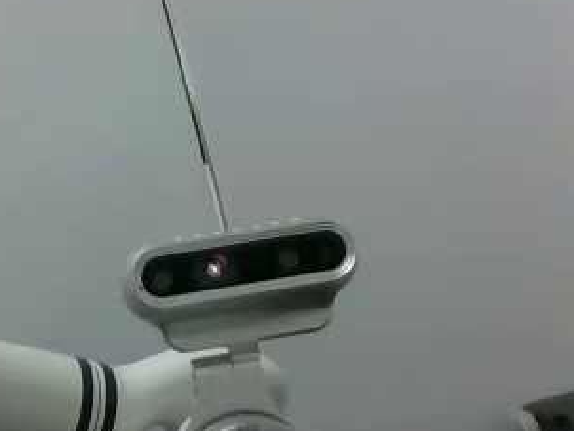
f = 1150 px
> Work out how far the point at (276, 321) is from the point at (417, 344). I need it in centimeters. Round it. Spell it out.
thirty-five centimetres
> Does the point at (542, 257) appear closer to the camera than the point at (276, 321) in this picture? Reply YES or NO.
NO
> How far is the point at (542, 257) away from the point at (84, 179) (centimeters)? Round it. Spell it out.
thirty-one centimetres
